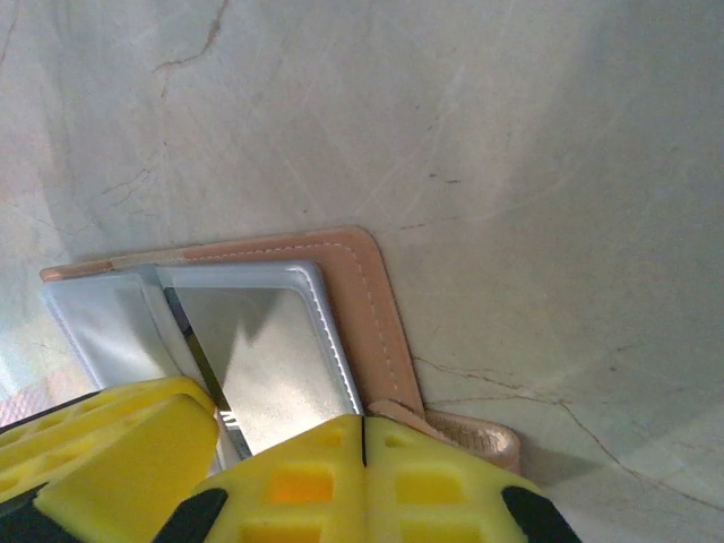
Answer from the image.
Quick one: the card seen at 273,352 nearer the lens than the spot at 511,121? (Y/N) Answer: N
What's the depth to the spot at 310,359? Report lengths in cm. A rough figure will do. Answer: 9 centimetres
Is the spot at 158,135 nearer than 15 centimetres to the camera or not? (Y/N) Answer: Y
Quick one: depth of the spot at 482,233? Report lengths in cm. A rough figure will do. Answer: 7 centimetres
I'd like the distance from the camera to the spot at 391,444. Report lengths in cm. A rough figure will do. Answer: 8 centimetres
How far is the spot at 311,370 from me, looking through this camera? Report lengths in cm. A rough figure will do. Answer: 10 centimetres
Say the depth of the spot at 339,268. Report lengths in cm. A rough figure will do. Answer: 8 centimetres
